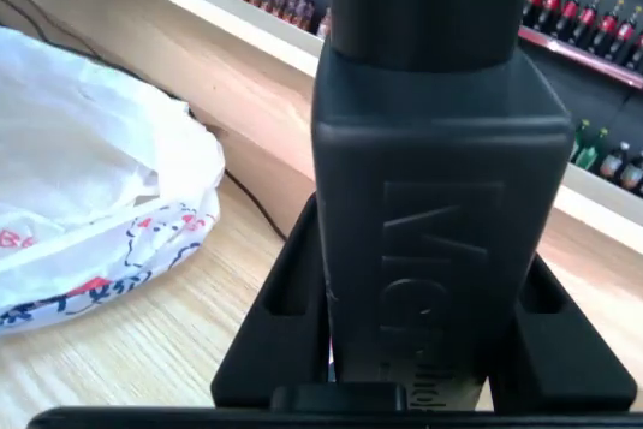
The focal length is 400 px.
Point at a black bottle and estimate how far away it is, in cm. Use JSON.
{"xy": [430, 139], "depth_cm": 5.1}
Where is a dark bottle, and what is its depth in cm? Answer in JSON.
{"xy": [599, 45], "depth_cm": 166.9}
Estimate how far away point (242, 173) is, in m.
0.512
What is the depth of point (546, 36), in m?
1.732
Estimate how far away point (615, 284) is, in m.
0.423
